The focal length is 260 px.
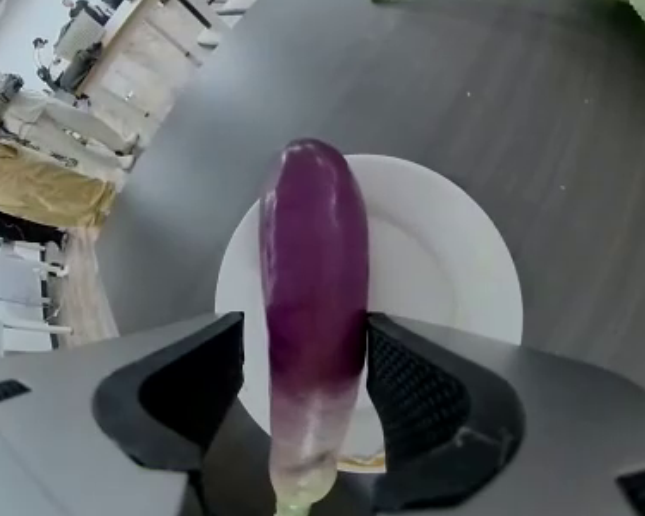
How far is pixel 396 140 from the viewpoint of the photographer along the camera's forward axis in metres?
0.13

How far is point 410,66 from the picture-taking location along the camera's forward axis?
12.5 cm

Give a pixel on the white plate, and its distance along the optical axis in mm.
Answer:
(460, 257), 107 mm

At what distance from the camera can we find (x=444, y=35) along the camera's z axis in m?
0.12

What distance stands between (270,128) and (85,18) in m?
2.08

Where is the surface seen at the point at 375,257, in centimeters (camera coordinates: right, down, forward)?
(2.7, 0.0, 13.0)

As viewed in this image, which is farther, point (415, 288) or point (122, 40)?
point (122, 40)

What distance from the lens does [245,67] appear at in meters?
0.19

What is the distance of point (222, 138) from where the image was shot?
0.19m

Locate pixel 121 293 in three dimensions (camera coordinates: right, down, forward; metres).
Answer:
(-0.200, 0.045, 0.225)

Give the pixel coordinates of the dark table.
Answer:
(578, 85)

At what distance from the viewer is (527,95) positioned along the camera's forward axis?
0.10 m

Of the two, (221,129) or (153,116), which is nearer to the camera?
(221,129)

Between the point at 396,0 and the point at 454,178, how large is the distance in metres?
0.15

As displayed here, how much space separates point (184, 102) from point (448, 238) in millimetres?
284

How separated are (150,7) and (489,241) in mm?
1501

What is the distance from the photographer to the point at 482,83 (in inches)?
4.23

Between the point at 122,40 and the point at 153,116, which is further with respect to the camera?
the point at 153,116

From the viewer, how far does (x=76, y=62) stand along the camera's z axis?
63.3cm
